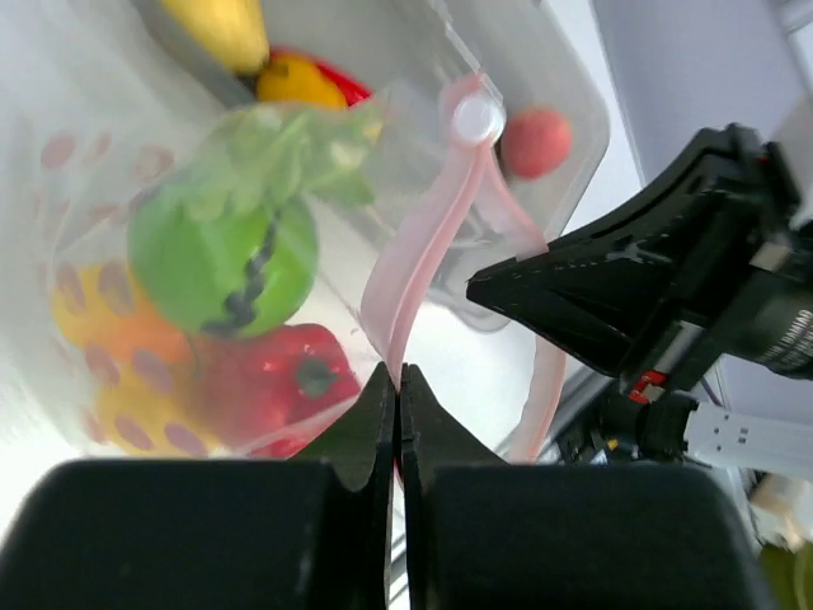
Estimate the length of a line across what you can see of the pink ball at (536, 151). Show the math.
True span ≈ 7.3 cm
Opposite edges: (536, 108), (536, 178)
Span in the image = 178 − 108 = 70 px
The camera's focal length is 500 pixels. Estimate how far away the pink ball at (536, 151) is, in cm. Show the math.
Depth = focal length × true span / span in the image = 500 × 7.3 / 70 = 52.1 cm
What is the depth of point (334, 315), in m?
0.318
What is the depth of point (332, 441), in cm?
8.7
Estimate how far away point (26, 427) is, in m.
0.351
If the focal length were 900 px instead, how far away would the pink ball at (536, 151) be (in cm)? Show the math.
Depth = focal length × true span / span in the image = 900 × 7.3 / 70 = 93.9 cm
